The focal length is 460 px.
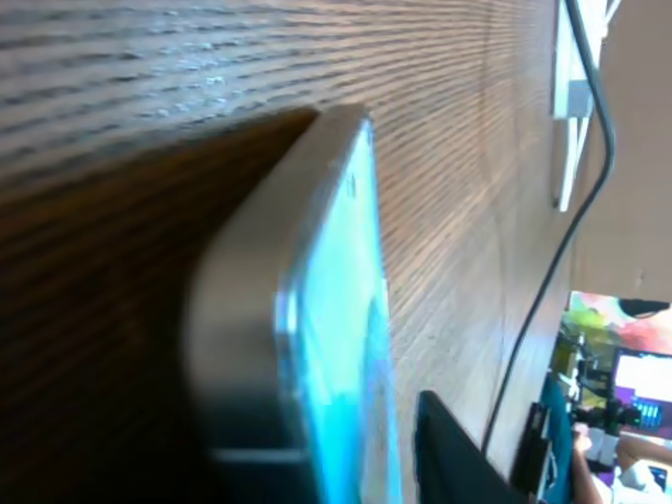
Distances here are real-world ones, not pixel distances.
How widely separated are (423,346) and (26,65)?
0.443ft

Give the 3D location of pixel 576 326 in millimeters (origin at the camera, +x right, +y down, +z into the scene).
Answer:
(1266, 391, 2315)

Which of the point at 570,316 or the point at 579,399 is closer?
the point at 579,399

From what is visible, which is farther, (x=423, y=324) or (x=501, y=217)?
(x=501, y=217)

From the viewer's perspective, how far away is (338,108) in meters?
0.087

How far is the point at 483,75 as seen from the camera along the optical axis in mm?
170

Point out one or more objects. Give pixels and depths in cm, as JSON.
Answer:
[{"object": "phone", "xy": [333, 323], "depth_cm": 5.4}]

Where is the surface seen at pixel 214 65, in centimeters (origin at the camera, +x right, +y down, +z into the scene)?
(-1.7, -2.6, 6.5)

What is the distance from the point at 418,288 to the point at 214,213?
0.289 feet

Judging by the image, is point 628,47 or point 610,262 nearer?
point 628,47

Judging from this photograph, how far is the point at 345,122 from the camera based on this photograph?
7.5 cm

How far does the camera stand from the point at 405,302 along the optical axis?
13.7cm

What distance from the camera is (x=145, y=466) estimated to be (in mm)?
64

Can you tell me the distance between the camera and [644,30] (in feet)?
2.060

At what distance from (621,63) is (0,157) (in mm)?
818

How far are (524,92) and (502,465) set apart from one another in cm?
29.5

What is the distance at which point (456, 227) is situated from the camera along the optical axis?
16.9 centimetres

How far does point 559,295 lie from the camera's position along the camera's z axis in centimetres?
61.6
